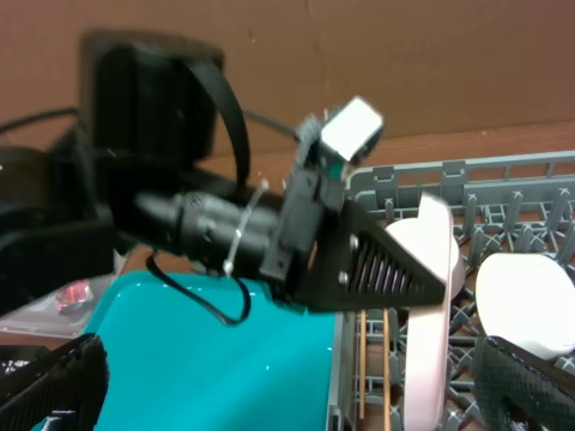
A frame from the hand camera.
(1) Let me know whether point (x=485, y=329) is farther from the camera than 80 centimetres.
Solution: Nope.
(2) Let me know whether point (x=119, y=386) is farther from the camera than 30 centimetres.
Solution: Yep.
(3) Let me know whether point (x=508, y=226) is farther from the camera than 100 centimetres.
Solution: Nope.
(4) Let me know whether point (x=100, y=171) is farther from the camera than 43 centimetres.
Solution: Nope.
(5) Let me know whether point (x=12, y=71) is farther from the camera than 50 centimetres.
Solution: Yep.
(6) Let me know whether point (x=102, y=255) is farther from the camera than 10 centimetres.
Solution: Yep.
